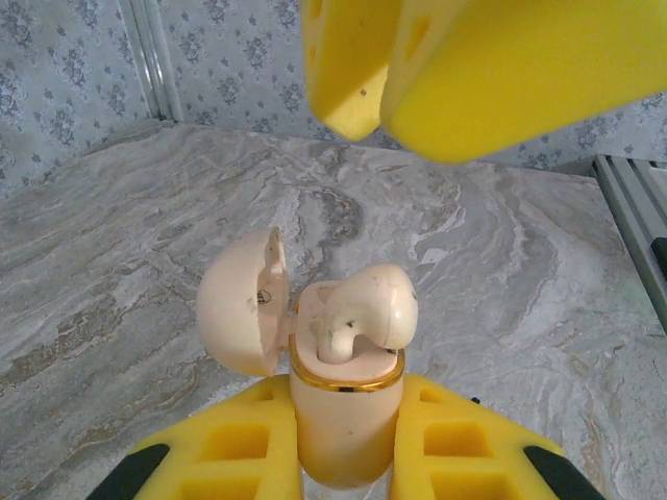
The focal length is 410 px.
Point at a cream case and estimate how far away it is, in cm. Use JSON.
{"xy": [348, 328], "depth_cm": 7.1}
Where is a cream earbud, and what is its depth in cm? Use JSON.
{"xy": [371, 304], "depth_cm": 6.9}
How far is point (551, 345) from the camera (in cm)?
33.5
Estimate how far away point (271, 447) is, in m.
0.062
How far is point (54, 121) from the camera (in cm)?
55.7
